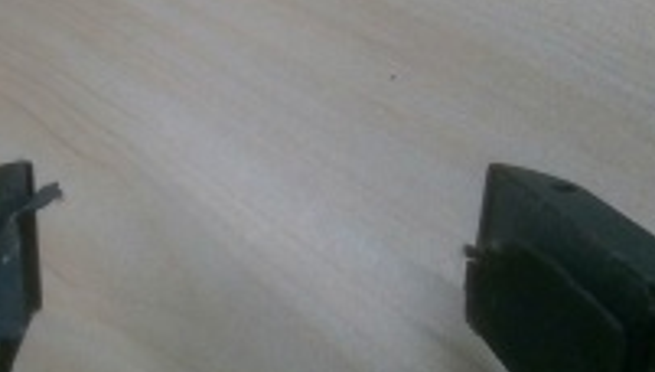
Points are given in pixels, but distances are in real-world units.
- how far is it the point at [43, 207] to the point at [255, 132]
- ~4.5 centimetres
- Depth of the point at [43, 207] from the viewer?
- About 13.3 centimetres.
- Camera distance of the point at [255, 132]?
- The camera is 14.2 centimetres from the point at [255, 132].
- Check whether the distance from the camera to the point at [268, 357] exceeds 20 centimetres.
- no
